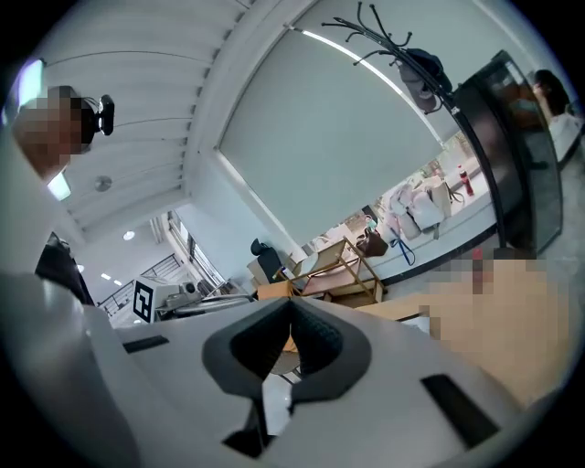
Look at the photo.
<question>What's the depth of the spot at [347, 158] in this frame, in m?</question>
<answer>1.03 m</answer>
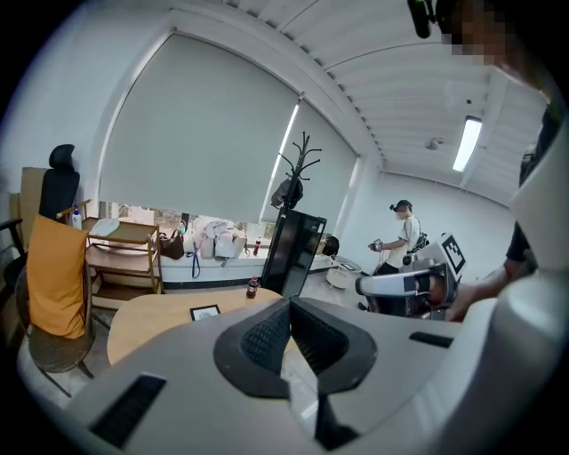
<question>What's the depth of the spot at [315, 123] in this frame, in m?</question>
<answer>1.59 m</answer>
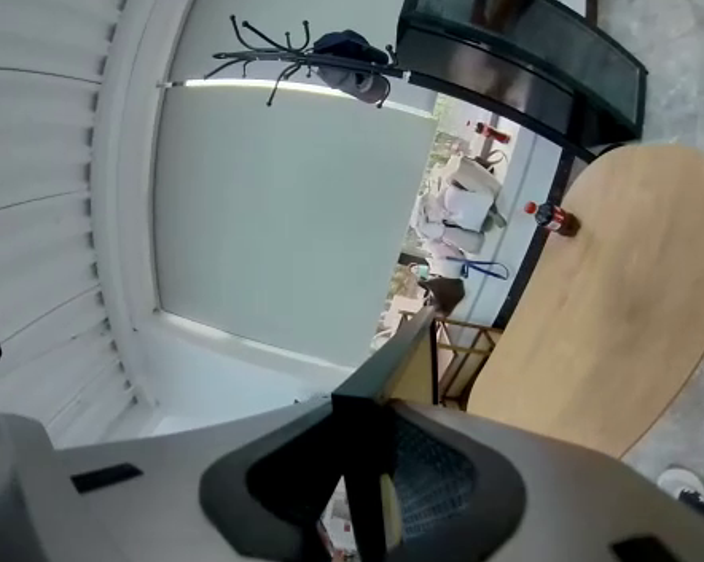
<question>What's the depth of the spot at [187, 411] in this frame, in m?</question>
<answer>2.01 m</answer>
